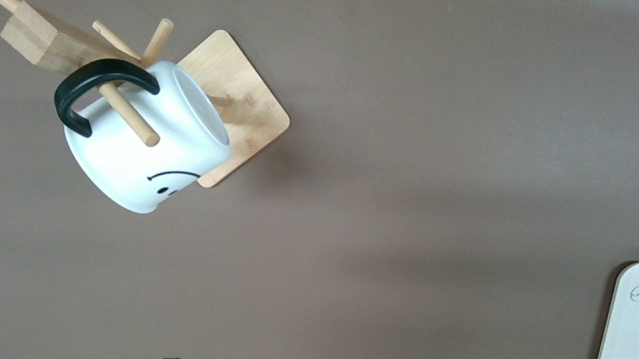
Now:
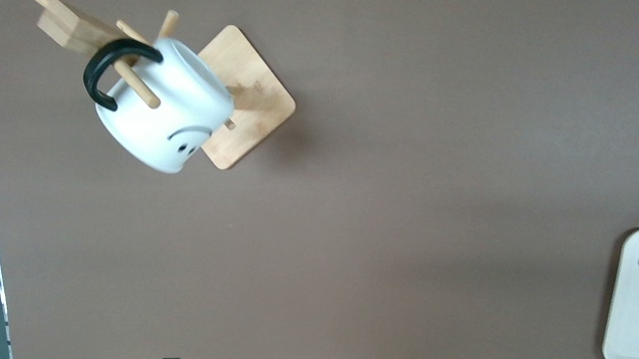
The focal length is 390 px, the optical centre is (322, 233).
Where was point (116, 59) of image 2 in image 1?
[103, 82]
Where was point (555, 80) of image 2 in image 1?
[559, 110]
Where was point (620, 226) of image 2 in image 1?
[615, 258]
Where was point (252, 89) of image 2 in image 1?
[242, 102]
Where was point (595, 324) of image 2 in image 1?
[587, 355]
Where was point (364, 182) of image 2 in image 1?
[361, 206]
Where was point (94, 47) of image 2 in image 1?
[74, 64]
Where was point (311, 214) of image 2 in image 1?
[303, 238]
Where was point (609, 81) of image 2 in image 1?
[611, 114]
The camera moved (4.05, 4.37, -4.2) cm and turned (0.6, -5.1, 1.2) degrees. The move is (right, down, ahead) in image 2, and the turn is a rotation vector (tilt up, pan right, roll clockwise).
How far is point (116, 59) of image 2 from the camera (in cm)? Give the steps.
Same point in image 1: (103, 82)
Lens distortion: small
With the camera's turn undone = (103, 82) rotated by (-0.6, 5.1, -1.2) degrees = (144, 97)
Parallax in y = 97 - 59 = 38 px
Pixels from centre = 97 - 233 = -136 px
Depth = (focal length · move down - pixels from centre · move ahead) / parallax = (390 · 4.37 - (-136) · (-4.2)) / 38 = (1704.3 - 571.2) / 38 = 1133.1 / 38 = 29.8 cm
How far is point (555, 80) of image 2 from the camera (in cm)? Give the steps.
Same point in image 1: (559, 110)
Lens distortion: small
With the camera's turn undone = (559, 110) rotated by (-0.6, 5.1, -1.2) degrees = (606, 102)
Parallax in x = 606 - 555 = 51 px
Pixels from centre = 606 - 322 = 284 px
Depth = (focal length · move right - pixels from centre · move ahead) / parallax = (390 · 4.05 - 284 · (-4.2)) / 51 = (1579.5 - (-1192.8)) / 51 = 2772.3 / 51 = 54.4 cm
